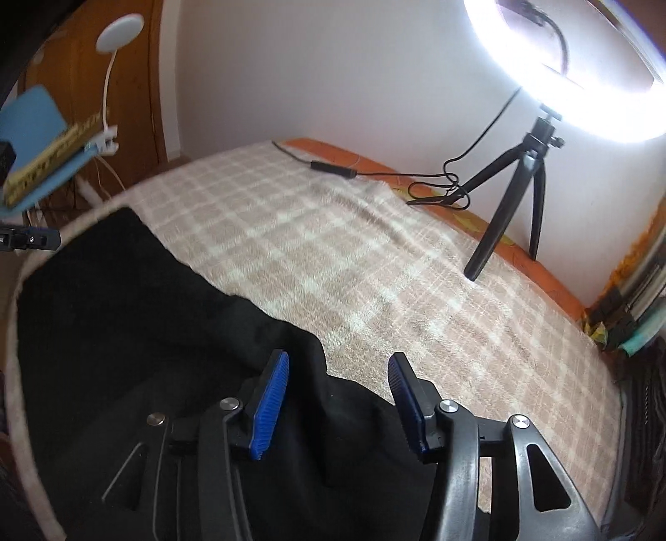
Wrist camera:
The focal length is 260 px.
> Please compute the straight-line distance between the black tripod at pixel 516,199 and the spot at pixel 252,323. Reply in plain English.
Straight line: 26.8 cm.
> Need to know if the spot at pixel 190,217 is further from the camera than the spot at pixel 226,310. Reply YES or NO.
YES
> Which is farther from the spot the photo was taken from, the spot at pixel 248,182 or the spot at pixel 536,311? Reply in plain English.
That would be the spot at pixel 248,182.
> How far is the blanket at pixel 374,249 from where the picture was taken? Reply in plain English.
The depth is 23.9 cm.
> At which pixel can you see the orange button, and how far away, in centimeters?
I can't tell, because I don't see any orange button.
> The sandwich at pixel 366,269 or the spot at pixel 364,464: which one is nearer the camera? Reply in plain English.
I can't see the sandwich here.
